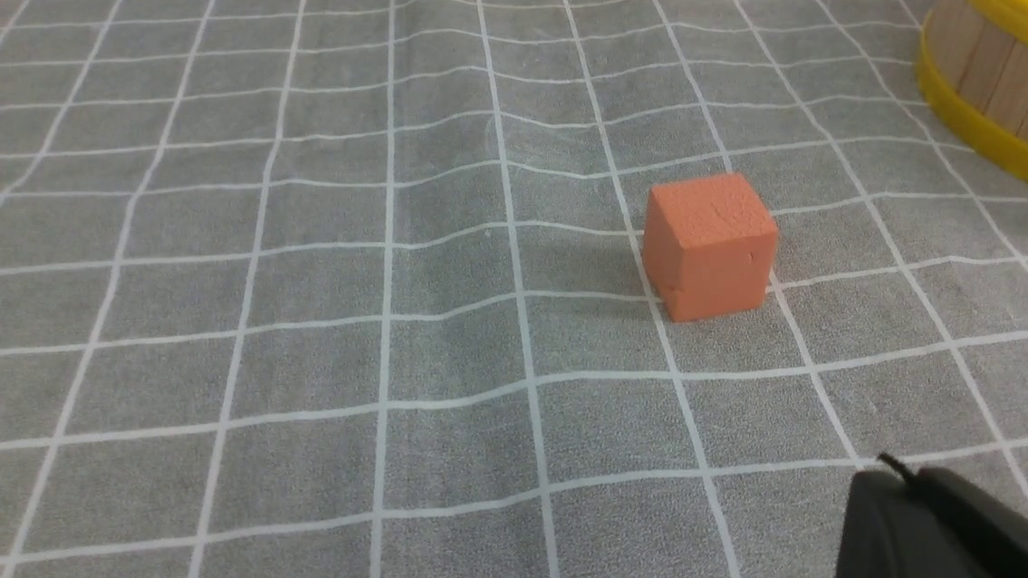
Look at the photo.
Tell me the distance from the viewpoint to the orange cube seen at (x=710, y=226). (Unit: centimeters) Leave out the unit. 27.3
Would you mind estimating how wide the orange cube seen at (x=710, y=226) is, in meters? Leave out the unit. 0.049
